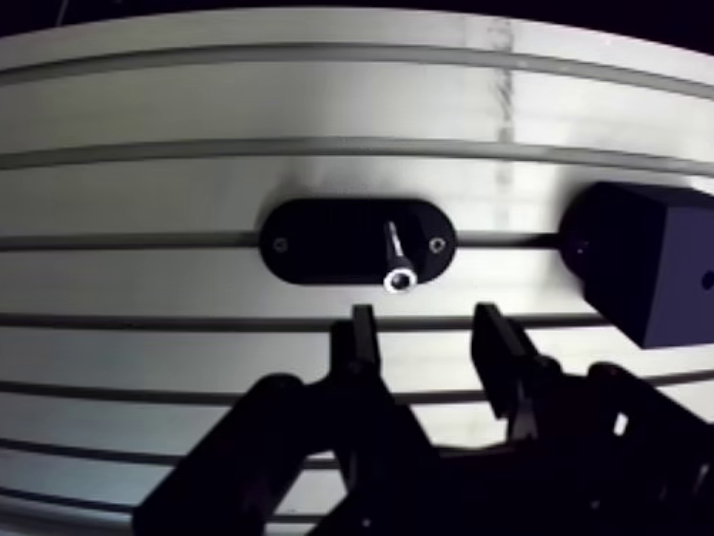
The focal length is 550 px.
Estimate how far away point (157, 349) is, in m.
0.31
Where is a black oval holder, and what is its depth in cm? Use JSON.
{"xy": [311, 243], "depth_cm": 28.2}
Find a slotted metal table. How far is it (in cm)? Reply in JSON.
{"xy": [84, 186], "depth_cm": 28.2}
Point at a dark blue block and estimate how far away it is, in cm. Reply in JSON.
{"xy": [669, 264], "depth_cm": 22.9}
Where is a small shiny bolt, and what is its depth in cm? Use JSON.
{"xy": [398, 260], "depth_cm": 25.0}
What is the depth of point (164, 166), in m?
0.28
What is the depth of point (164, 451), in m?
0.34
